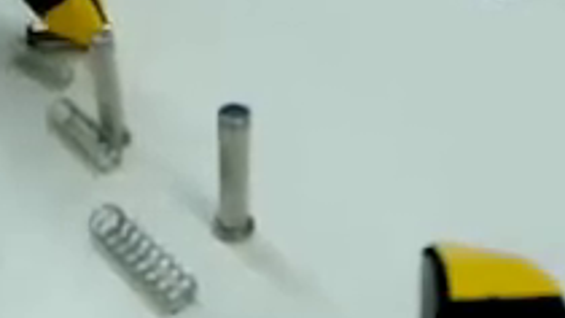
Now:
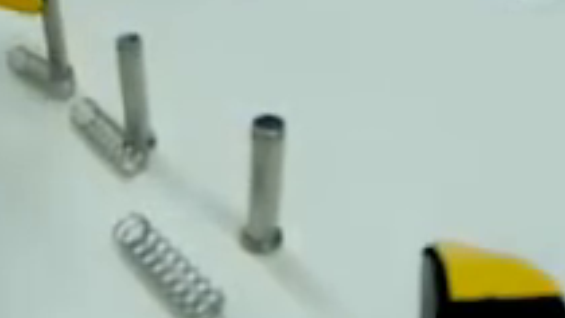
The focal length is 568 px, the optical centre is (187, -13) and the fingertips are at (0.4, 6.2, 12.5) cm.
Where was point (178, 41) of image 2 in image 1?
[154, 39]
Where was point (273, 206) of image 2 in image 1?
[242, 194]
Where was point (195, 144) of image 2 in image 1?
[169, 137]
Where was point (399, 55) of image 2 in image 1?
[372, 51]
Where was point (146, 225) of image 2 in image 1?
[120, 215]
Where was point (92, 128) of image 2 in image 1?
[69, 125]
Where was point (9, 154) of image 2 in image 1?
out of view
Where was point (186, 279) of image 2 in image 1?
[159, 267]
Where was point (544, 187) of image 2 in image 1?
[522, 178]
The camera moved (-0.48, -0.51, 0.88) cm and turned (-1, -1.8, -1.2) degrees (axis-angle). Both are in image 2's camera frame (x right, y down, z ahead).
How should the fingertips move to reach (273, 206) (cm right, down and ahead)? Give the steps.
In image 1: (242, 194)
Lens distortion: too large to triangulate
Depth by eye ≈ 19.2 cm
Right of the camera ≈ 3.1 cm
Down from the camera ≈ 7.9 cm
Offset = (right, down, depth) - fingertips = (3.1, 7.9, 19.2) - (0.4, 6.2, 12.5) = (2.7, 1.7, 6.7) cm
If I closed now, would that point be between the fingertips? no
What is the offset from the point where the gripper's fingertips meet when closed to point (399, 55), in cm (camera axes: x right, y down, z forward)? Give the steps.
In image 1: (372, 51)
Lens distortion: too large to triangulate
Depth by eye ≈ 33.2 cm
Right of the camera ≈ 13.1 cm
Down from the camera ≈ 4.2 cm
Offset = (right, down, depth) - fingertips = (13.1, 4.2, 33.2) - (0.4, 6.2, 12.5) = (12.7, -2.0, 20.7) cm
If I closed now, would that point be between the fingertips? no
